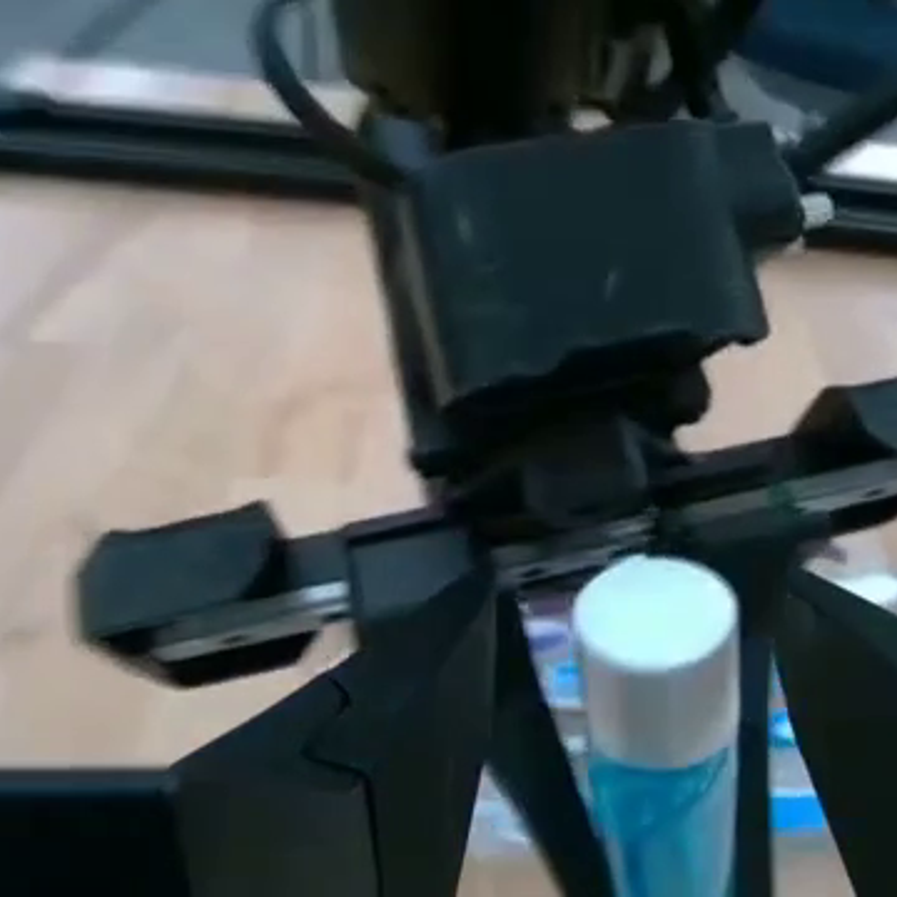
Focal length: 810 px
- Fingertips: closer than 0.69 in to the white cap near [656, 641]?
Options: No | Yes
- Yes
